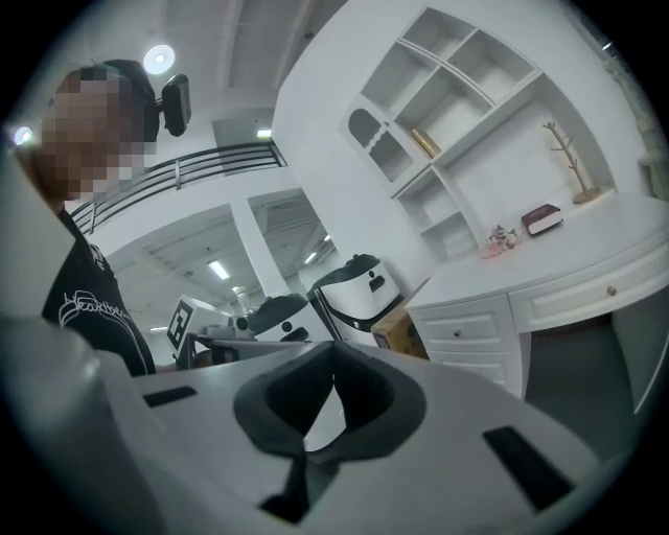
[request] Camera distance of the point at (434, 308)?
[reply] 0.518 m
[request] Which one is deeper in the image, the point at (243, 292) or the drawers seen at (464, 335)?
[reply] The point at (243, 292)
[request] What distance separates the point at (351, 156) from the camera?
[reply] 1.221 m
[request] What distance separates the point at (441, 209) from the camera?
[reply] 0.849 m
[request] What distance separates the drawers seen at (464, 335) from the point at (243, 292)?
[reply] 1.102 m
